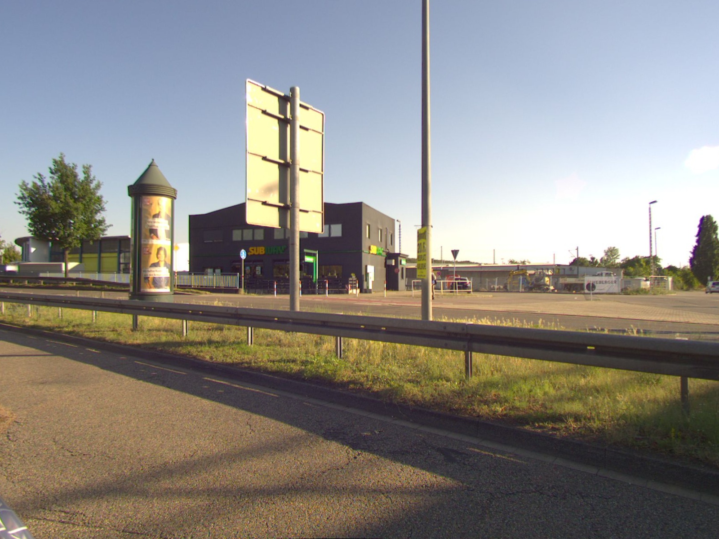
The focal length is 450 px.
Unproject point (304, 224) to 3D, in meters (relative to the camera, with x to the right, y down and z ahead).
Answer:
(-1.34, -1.06, 10.74)

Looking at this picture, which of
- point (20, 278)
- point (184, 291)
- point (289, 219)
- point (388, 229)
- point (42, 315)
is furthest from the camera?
point (388, 229)

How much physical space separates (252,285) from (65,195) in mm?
15860

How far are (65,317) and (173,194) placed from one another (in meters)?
5.97

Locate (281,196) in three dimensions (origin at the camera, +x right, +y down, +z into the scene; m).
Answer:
(-1.79, -1.61, 10.11)

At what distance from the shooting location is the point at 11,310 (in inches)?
616

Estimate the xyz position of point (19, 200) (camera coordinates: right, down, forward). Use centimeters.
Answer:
(-2576, -508, 3260)

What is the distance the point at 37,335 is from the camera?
10360 millimetres

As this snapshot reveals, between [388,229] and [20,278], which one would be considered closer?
[20,278]

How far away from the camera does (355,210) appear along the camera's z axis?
3710 centimetres

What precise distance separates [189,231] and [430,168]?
1528 inches

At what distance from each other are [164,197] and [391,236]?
3166 centimetres

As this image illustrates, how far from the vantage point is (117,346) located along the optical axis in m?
8.22

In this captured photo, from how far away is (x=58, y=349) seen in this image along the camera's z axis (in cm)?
860

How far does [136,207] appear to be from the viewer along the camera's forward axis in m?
15.7

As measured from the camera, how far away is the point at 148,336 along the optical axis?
9.26 m

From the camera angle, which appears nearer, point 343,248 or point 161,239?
point 161,239

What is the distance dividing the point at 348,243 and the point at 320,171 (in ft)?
84.6

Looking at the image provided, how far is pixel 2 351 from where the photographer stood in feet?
27.7

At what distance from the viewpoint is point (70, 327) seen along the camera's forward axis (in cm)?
1063

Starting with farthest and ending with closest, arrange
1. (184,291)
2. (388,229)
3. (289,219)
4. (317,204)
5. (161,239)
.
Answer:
(388,229), (184,291), (161,239), (317,204), (289,219)

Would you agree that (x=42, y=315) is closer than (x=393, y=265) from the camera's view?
Yes

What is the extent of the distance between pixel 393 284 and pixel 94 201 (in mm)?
26813
